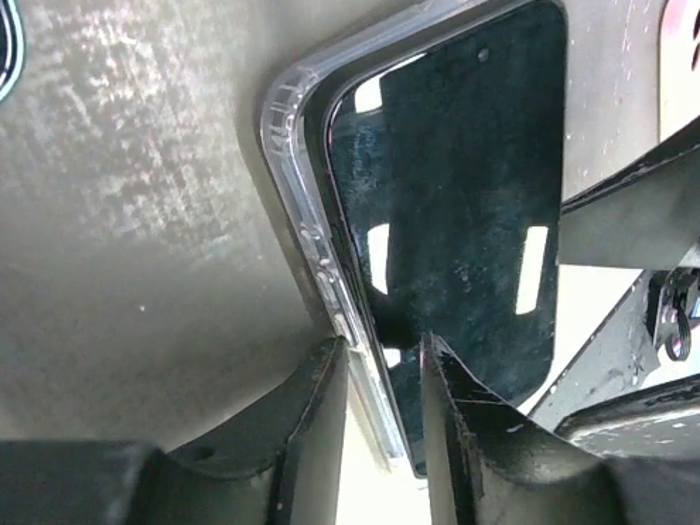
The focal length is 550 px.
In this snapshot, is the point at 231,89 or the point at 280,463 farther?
the point at 231,89

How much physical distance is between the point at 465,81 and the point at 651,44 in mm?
187

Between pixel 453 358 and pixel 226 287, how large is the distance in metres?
0.05

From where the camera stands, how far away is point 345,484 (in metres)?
0.17

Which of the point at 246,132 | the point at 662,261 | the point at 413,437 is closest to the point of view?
the point at 246,132

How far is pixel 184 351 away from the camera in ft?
0.38

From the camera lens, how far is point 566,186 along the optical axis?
8.93 inches

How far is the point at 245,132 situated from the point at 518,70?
6.3 cm

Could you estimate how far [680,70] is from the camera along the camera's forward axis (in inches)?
10.23

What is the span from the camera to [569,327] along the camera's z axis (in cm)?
27.9

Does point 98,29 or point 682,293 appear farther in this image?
point 682,293

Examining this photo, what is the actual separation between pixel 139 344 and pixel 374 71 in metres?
0.07

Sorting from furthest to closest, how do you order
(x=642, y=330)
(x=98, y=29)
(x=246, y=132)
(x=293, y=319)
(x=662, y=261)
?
(x=642, y=330)
(x=662, y=261)
(x=293, y=319)
(x=246, y=132)
(x=98, y=29)

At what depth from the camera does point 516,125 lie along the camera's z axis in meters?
0.13

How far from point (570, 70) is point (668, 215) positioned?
0.07m

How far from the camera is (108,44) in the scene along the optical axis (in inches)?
3.57

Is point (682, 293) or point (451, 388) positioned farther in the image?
point (682, 293)

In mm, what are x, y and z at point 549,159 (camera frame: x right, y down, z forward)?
(54, -28, 146)

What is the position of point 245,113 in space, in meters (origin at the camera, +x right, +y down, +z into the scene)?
(-0.021, -0.030, 0.112)

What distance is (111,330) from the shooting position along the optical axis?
0.10 metres

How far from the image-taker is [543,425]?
28.8 centimetres

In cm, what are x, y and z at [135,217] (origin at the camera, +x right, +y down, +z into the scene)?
(-3.9, -0.8, 10.2)

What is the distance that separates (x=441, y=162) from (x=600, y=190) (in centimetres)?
8.2
